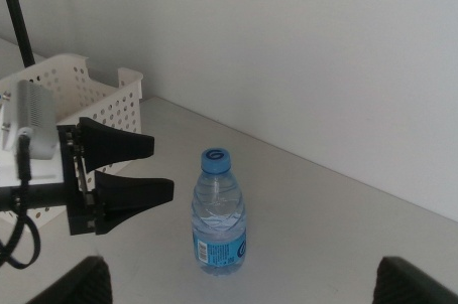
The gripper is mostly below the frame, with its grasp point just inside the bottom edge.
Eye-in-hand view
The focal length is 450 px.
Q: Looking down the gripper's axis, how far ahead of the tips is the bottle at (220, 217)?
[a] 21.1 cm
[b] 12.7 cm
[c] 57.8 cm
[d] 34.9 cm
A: d
